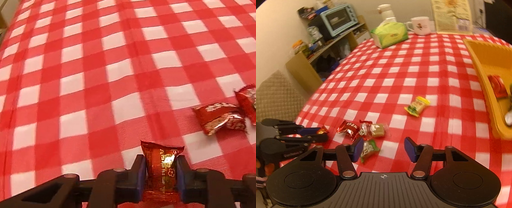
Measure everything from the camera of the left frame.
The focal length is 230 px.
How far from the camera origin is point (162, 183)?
138 mm

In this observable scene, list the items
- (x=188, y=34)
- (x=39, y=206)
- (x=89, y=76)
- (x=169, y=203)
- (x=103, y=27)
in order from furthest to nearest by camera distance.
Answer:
(x=103, y=27) → (x=188, y=34) → (x=89, y=76) → (x=169, y=203) → (x=39, y=206)

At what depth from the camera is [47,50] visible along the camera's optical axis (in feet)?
0.988

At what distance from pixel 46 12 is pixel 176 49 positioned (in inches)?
10.37

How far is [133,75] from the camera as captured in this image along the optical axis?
0.803 ft

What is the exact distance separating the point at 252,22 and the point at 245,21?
0.037 ft

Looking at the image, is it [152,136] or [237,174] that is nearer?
[237,174]

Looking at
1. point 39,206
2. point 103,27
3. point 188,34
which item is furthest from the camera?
point 103,27

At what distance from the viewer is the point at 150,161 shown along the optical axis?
0.148 m

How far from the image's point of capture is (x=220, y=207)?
0.213 ft

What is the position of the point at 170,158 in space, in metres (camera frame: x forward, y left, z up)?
(0.148, -0.028, -0.037)

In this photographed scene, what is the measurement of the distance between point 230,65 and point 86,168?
18.9cm

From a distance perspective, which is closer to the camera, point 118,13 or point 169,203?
point 169,203

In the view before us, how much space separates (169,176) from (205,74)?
13.5 centimetres

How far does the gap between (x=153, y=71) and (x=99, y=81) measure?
0.200 feet

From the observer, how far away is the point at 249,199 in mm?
76

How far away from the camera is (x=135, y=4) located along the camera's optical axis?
33.9cm

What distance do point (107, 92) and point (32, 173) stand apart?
0.112 meters

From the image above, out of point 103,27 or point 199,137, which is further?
point 103,27

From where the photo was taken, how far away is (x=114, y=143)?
0.655 ft

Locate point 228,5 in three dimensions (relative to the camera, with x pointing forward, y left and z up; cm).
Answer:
(31.3, -15.6, 16.0)

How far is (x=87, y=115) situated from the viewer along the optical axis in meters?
0.223

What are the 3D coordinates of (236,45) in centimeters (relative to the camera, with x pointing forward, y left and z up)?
(25.5, -13.4, 7.5)
